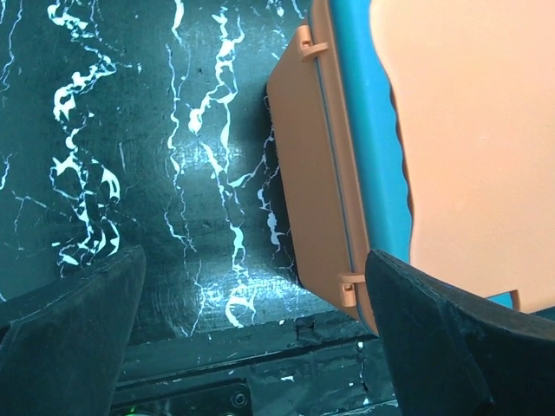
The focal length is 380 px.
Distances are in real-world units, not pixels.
1. Distance, pixel (298,234) to pixel (149,314)?
around 14.2 cm
2. I want to know how far pixel (382,37) is from pixel (381,183).
around 7.6 cm
3. Figure out whether pixel (149,314) or pixel (381,183) is nearer the camera.
pixel (381,183)
4. Which is nearer in depth, pixel (382,37) or pixel (44,381)?
pixel (44,381)
